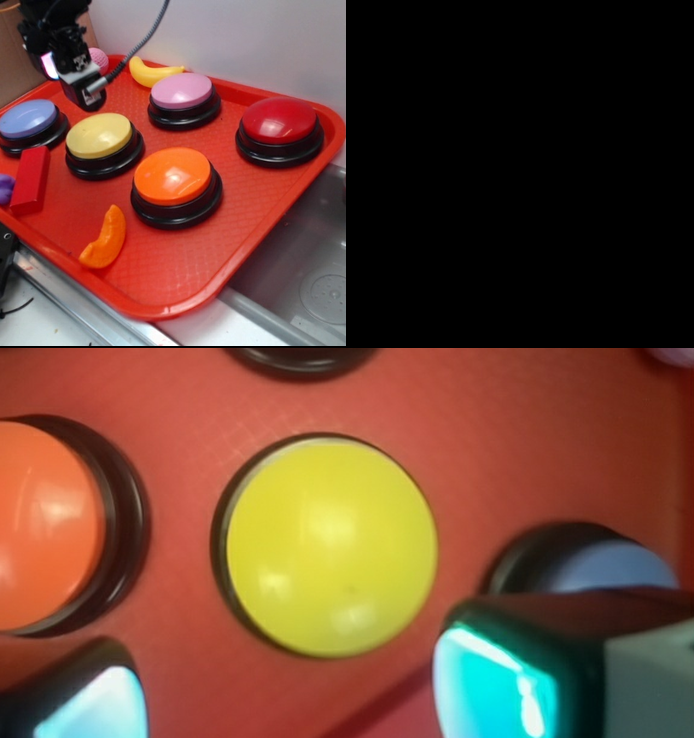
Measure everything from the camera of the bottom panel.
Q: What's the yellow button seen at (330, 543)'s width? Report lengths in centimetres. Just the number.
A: 8
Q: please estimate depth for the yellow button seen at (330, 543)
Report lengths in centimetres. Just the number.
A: 13
